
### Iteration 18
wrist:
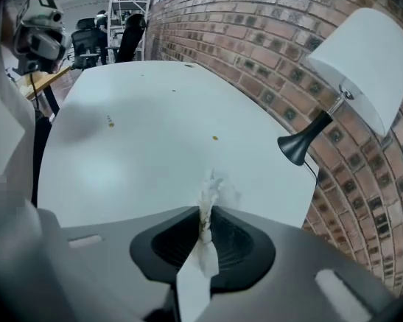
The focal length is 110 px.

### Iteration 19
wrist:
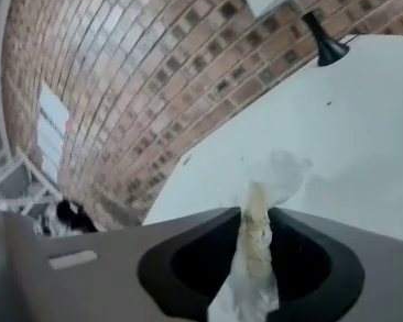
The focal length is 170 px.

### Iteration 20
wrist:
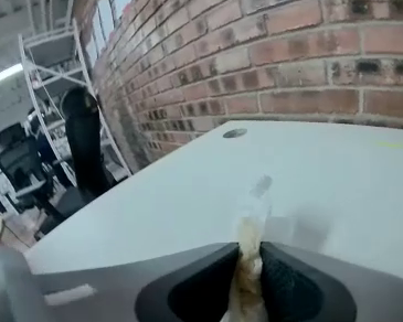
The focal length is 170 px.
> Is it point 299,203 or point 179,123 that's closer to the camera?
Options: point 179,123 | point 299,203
point 299,203
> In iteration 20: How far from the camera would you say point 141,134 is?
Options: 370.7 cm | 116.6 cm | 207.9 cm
116.6 cm
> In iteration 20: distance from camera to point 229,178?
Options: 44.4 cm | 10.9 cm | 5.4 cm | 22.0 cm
22.0 cm
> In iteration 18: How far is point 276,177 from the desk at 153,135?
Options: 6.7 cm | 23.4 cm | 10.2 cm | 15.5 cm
23.4 cm
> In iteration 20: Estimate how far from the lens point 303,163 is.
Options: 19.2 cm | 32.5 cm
19.2 cm
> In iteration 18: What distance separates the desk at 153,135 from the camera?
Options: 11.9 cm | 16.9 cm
16.9 cm
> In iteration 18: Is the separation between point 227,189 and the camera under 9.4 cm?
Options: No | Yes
No
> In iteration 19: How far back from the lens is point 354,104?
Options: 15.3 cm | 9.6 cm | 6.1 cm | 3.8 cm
15.3 cm
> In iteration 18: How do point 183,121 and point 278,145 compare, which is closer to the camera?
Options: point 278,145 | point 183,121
point 183,121
